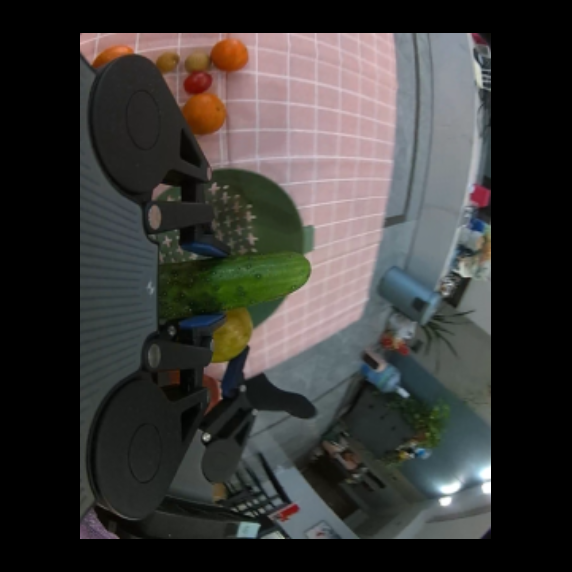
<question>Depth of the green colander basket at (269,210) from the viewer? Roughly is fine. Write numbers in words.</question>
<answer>Ten inches</answer>
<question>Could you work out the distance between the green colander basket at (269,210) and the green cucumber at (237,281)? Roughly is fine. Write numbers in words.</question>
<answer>Five inches</answer>
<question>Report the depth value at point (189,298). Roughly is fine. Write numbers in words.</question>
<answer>Five inches</answer>
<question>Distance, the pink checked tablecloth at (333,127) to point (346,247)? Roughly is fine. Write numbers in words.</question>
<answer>Nine inches</answer>
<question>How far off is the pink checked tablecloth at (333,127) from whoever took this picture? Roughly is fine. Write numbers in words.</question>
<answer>Eleven inches</answer>
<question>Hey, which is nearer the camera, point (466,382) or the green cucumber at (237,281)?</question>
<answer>The green cucumber at (237,281)</answer>
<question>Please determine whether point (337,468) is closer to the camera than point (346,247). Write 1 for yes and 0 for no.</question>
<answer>0</answer>
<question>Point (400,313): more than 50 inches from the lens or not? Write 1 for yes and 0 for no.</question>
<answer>1</answer>
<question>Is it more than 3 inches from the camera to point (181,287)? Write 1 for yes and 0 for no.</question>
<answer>1</answer>
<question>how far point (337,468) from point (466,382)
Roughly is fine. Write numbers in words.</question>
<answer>One hundred forty-one inches</answer>
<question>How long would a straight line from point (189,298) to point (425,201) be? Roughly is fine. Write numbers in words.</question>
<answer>Sixty-four inches</answer>
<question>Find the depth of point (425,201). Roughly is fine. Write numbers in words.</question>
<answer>Fifty inches</answer>
